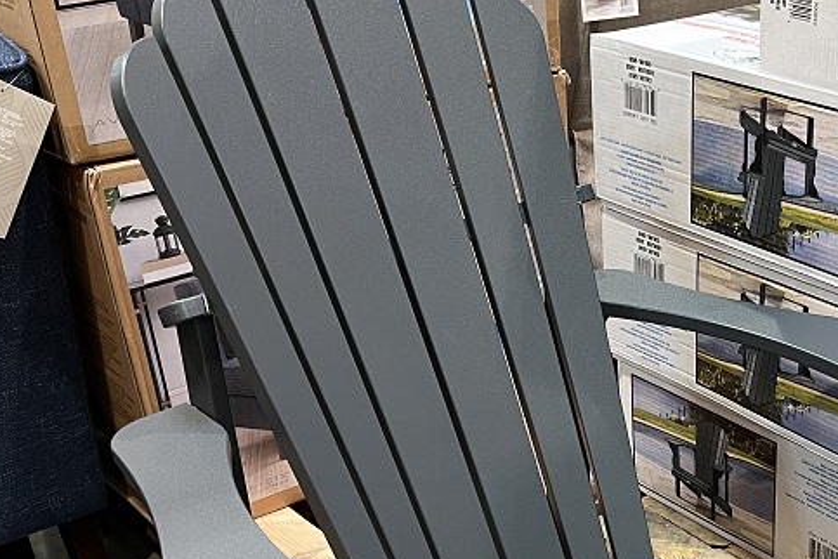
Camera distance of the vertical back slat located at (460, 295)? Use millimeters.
1749 mm

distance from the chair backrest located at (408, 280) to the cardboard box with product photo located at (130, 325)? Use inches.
27 in

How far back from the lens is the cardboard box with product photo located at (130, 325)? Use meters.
2.25 m

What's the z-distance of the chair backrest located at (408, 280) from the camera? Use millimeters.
1723 mm

